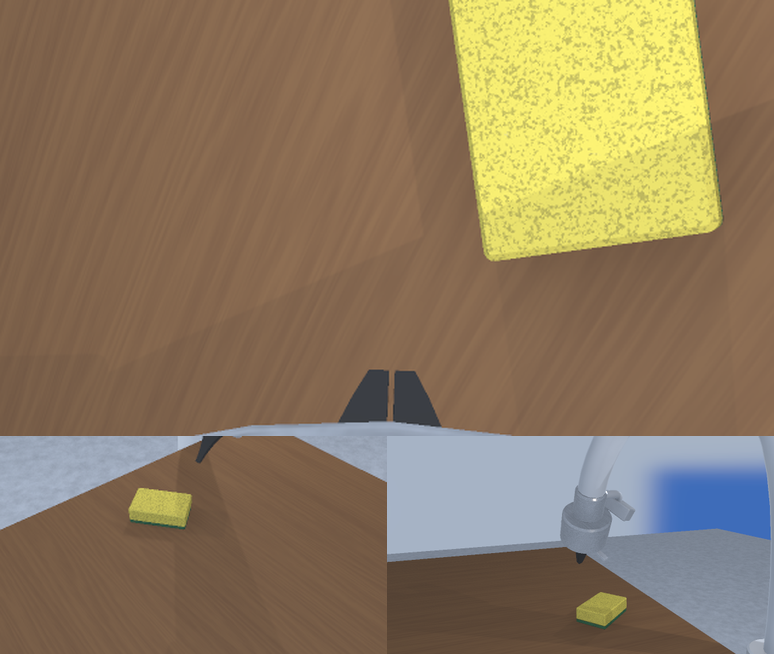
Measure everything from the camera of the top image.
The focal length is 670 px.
(1) How far forward along the approach axis does the sponge sit relative to the gripper's fingertips?
Solution: 10.1cm
(2) Calculate the end-effector-frame translation, excluding approach, that aligns the gripper with the sponge.
Solution: right: 5.2cm and up: 3.1cm
